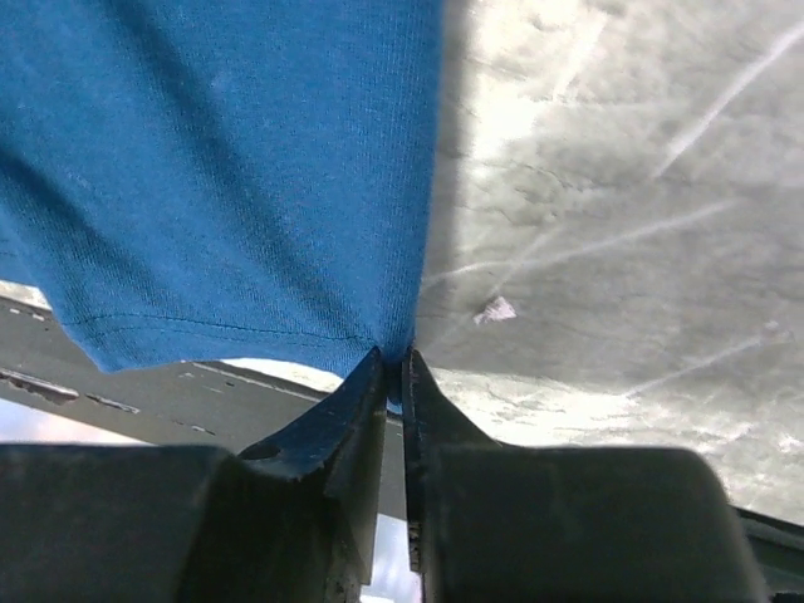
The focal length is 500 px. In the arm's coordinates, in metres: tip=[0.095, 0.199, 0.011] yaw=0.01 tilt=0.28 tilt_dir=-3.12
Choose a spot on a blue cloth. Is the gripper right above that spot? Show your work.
Blue cloth: at (216, 163)
Going straight down, the gripper lands at: (396, 355)
Gap right in the image ≈ -0.038 m
Gap up in the image ≈ 0.062 m
Image right, in the arm's axes = (cos(yaw), sin(yaw)) = (cos(0.01), sin(0.01)) = (1.000, 0.010)
Image up, in the arm's axes = (-sin(yaw), cos(yaw)) = (-0.010, 1.000)
Move = gap right * image right + gap up * image up = -0.038 * (1.000, 0.010) + 0.062 * (-0.010, 1.000) = (-0.039, 0.062) m
Target = tip + move = (0.095, 0.199) + (-0.039, 0.062) = (0.056, 0.261) m
Length of the move = sqrt((-0.039)^2 + 0.062^2) = 0.073 m
Lined up (within 0.02 m)? 0.073 >= 0.02, so no
